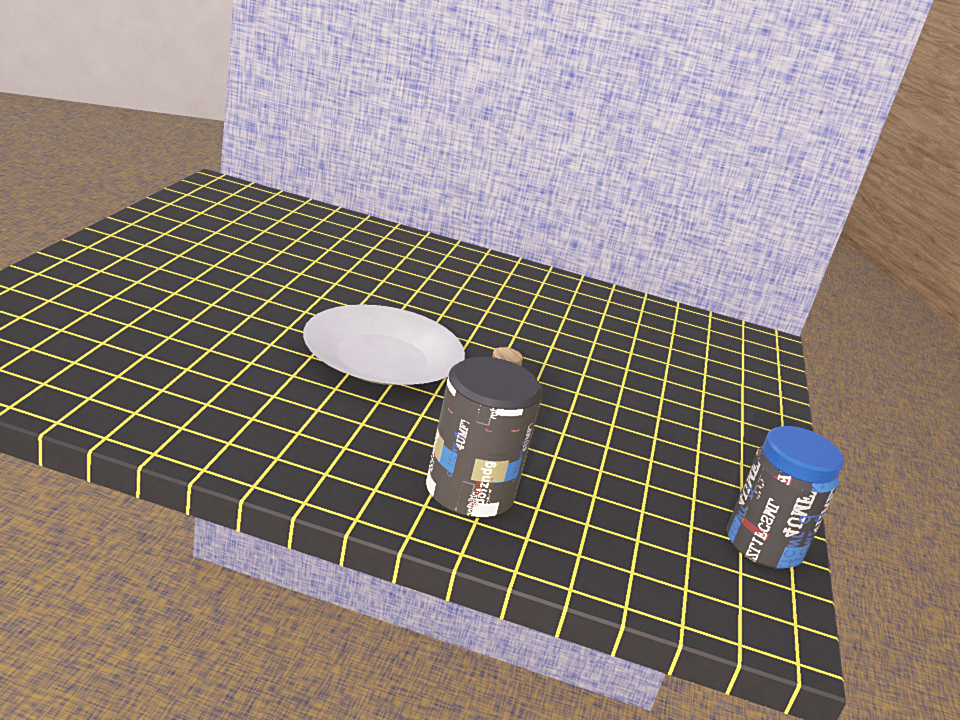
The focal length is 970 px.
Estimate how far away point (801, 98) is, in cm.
117.4
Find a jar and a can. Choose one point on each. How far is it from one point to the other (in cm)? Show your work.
Jar: pixel (785, 497), depth ≈ 75.0 cm
Can: pixel (483, 436), depth ≈ 72.6 cm
Difference across the image ≈ 23.9 cm
Depth difference = 75.0 - 72.6 = 2.4 cm
Distance = √(difference across the image² + depth difference²) = √(23.9² + 2.4²) = 24.0 cm
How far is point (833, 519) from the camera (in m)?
2.271
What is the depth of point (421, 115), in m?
1.299
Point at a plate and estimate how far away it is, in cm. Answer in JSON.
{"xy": [383, 344], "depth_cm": 98.0}
